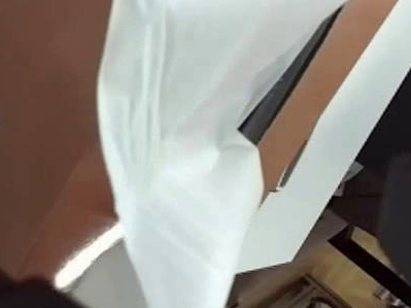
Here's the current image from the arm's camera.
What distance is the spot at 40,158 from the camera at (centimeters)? 23.0 cm
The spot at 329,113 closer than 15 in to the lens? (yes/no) no
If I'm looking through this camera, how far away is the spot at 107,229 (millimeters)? 251 mm
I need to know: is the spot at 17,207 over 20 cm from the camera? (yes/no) yes
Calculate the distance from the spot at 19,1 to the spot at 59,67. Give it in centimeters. 3.0 cm
